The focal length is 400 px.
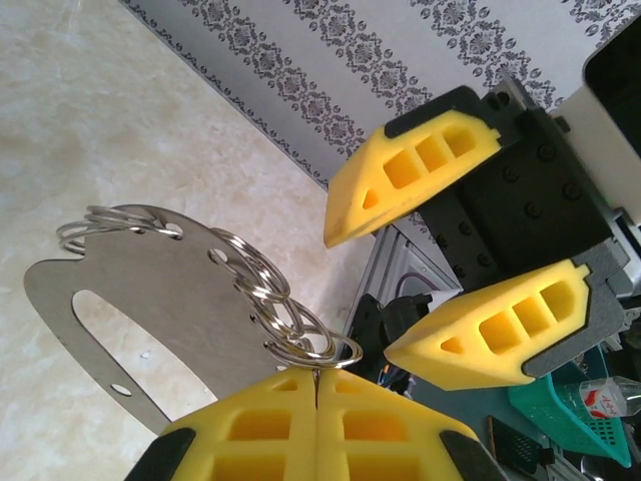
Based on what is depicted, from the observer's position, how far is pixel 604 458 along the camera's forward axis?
869 millimetres

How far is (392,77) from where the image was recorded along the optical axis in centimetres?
65.5

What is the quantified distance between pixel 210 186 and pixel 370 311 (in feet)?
1.034

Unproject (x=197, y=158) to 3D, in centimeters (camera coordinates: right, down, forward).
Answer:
(-17.6, -12.9, 59.8)

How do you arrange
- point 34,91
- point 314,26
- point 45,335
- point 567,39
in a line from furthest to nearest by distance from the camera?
point 314,26 > point 567,39 > point 34,91 > point 45,335

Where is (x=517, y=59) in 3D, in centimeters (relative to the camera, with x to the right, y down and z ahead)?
(30.2, -27.3, 57.8)

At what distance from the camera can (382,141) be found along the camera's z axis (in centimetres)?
12.5

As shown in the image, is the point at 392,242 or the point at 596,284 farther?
the point at 392,242

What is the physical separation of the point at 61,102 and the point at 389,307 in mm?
501

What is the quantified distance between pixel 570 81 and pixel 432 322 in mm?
614

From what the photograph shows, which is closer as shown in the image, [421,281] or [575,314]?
[575,314]

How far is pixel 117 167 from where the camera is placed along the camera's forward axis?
19.95 inches

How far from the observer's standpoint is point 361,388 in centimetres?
8.0

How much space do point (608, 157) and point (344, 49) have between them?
0.598 meters

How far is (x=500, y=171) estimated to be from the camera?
15.5cm

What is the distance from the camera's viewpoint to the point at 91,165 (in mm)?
486

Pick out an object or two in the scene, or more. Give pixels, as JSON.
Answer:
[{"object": "keyring", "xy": [170, 266]}]

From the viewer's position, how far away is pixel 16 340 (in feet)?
1.179
